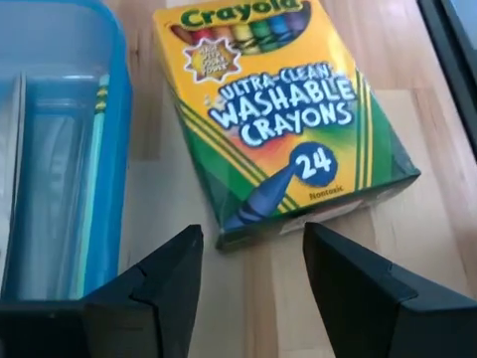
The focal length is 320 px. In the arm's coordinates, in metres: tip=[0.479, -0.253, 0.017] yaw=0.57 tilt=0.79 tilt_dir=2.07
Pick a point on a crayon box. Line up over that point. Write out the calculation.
Crayon box: pixel (299, 153)
Going straight down, the gripper lands at: (251, 238)
Gap right in the image ≈ 0.014 m
Gap up in the image ≈ 0.024 m
Image right, in the arm's axes = (cos(yaw), sin(yaw)) = (cos(0.57), sin(0.57)) = (0.842, 0.540)
Image up, in the arm's axes = (-sin(yaw), cos(yaw)) = (-0.540, 0.842)
Move = gap right · image right + gap up · image up = 0.014 · (0.842, 0.540) + 0.024 · (-0.540, 0.842) = (-0.001, 0.028) m
Target = tip + move = (0.479, -0.253) + (-0.001, 0.028) = (0.478, -0.225) m
Length of the move = √((-0.001)² + 0.028²) = 0.028 m
Lined up before the move (within 0.02 m)? 0.028 ≥ 0.02, so no
